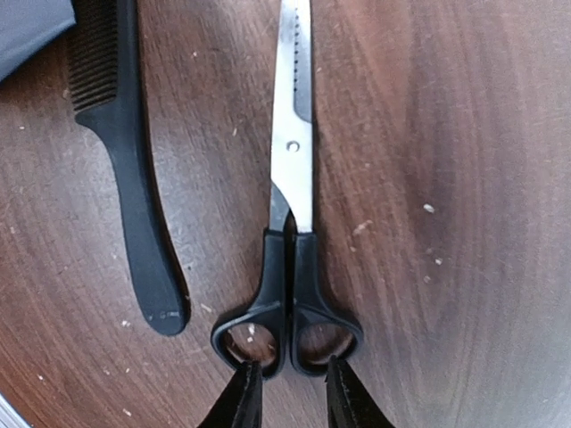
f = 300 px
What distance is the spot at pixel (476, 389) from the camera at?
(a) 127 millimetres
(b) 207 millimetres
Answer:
(a) 127 millimetres
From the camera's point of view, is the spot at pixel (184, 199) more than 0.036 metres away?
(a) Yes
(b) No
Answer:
(a) Yes
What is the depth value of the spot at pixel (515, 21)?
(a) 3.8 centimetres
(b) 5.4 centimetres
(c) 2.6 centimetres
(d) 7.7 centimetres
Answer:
(d) 7.7 centimetres
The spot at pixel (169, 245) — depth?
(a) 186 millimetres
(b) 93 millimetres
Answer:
(b) 93 millimetres
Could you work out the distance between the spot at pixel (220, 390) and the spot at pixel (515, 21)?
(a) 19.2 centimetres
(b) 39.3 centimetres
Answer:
(a) 19.2 centimetres
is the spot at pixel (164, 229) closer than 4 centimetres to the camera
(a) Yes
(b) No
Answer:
(b) No
